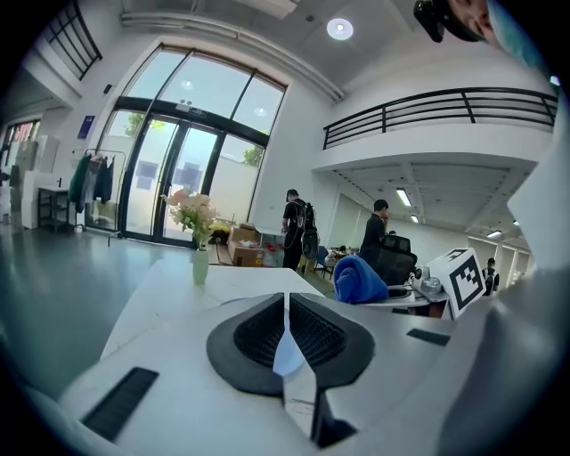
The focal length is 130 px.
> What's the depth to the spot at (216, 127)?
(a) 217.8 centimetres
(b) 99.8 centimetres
(a)
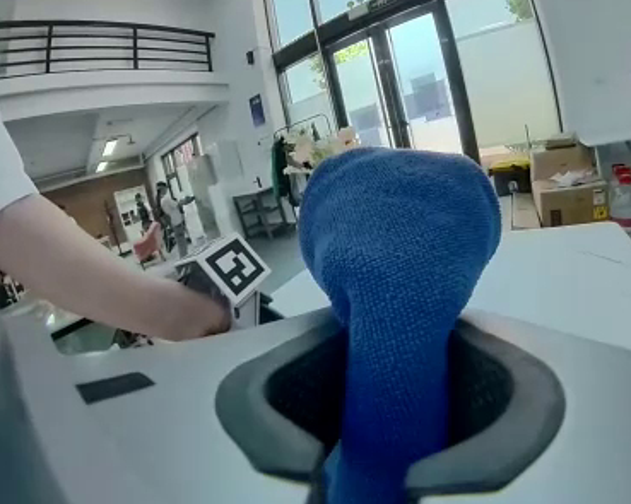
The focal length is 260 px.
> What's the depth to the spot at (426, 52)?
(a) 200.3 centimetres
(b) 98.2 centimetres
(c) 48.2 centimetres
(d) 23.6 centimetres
(a)
